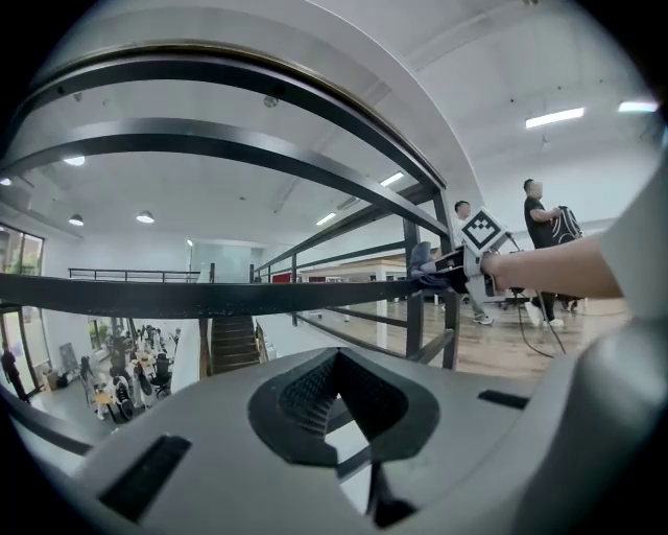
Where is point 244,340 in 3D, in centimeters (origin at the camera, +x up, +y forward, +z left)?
(-204.1, 398.9, 268.0)

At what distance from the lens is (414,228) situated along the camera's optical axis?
2.097ft

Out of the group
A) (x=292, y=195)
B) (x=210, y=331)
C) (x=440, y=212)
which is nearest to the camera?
(x=440, y=212)

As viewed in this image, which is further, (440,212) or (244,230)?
(244,230)

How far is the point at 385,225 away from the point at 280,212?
169.08 inches

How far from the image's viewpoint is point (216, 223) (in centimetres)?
497.5

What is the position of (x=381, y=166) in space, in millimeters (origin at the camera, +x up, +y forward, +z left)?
(2650, 3556, -1136)

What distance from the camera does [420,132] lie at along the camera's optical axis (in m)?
2.280

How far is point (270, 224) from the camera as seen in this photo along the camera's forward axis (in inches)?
241.84

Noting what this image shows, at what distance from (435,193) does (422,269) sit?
0.421m

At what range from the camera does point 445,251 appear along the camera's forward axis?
1.728 ft

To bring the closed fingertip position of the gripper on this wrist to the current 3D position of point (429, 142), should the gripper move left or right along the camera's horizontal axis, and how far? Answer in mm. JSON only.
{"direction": "right", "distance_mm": 1900}

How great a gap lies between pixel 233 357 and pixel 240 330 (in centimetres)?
95.8

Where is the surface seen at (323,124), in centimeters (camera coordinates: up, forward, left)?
(293.0, 252.0, 28.5)

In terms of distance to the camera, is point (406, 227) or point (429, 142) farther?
point (429, 142)

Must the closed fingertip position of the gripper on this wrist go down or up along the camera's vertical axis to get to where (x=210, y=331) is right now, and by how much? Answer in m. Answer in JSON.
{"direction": "down", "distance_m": 1.689}

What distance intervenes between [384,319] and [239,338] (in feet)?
15.631

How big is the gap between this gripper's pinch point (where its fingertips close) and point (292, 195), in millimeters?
5808

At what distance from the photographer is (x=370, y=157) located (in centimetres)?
327.5

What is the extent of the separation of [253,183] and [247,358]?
17.020ft

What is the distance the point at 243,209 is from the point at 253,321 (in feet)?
13.826

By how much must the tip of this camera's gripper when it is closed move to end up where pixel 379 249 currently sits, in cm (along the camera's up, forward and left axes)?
(17.0, 75.7, -22.9)

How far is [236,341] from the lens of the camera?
384.9 centimetres

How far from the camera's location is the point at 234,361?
3.328 meters

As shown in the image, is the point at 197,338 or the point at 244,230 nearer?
the point at 197,338

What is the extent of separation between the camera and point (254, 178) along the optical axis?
408.0cm

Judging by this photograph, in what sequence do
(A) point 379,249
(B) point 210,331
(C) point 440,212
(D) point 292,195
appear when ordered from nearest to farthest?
1. (C) point 440,212
2. (A) point 379,249
3. (B) point 210,331
4. (D) point 292,195
